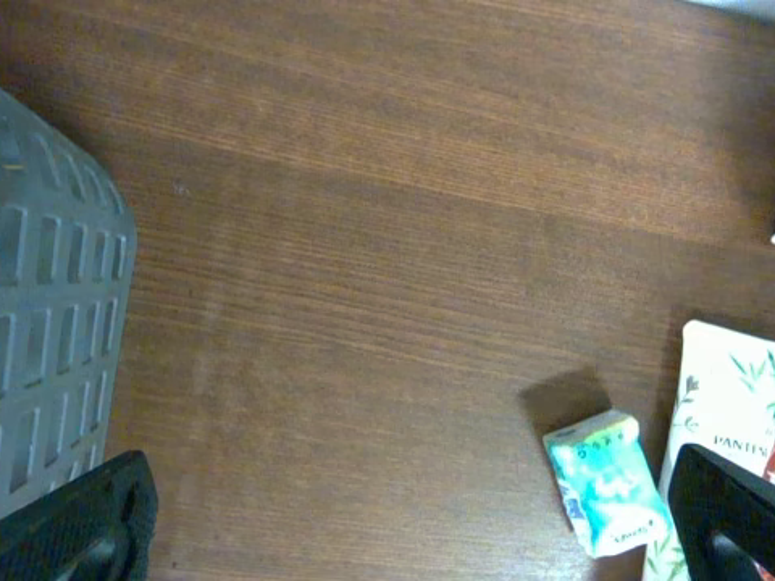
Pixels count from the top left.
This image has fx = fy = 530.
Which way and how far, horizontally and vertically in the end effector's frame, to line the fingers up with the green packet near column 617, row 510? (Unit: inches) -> Move 4.5 inches to the right and 6.7 inches down.
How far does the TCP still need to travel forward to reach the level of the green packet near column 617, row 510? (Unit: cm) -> The green packet near column 617, row 510: 14.1 centimetres.
